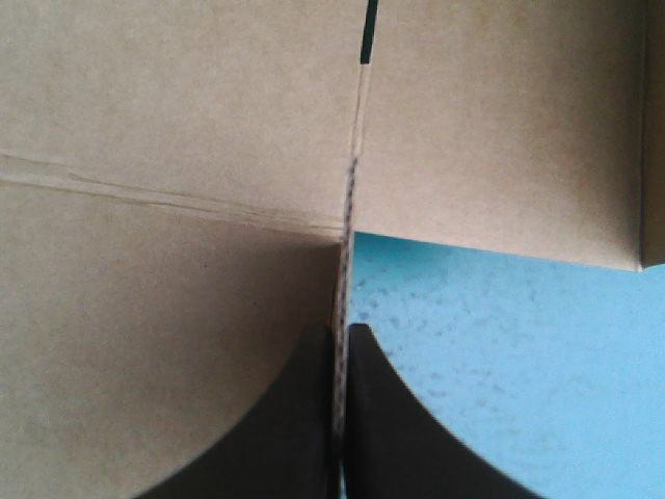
Please report the distance between the lens and the spot at pixel (388, 355). [inches] about 8.7 inches
Please report the distance between the lens and the spot at pixel (319, 416). [inches] about 3.2 inches
Please report the distance between the lens and the spot at pixel (570, 447). [inches] about 9.6 inches
Please report the distance between the lens and the spot at pixel (645, 412). [inches] about 10.2 inches
